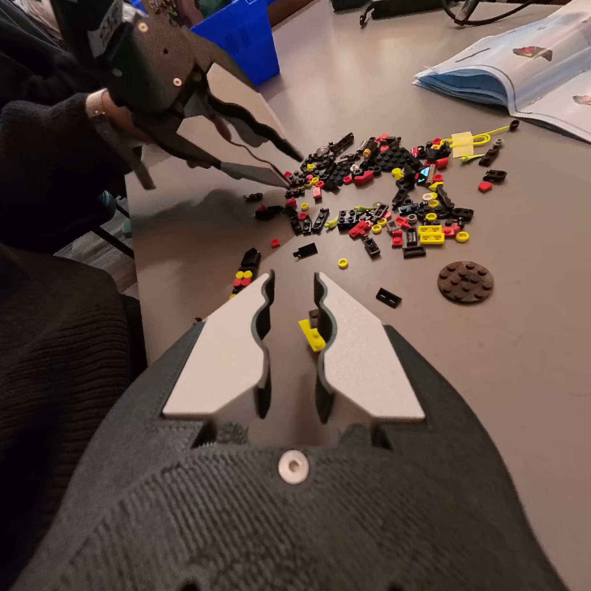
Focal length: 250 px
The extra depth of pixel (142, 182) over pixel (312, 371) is 12.1 cm.
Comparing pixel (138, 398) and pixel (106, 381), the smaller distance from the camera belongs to pixel (138, 398).
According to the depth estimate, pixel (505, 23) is 30.3 cm from the camera.
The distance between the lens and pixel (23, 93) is 62.7 cm.
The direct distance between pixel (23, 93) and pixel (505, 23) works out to 101.5 cm.
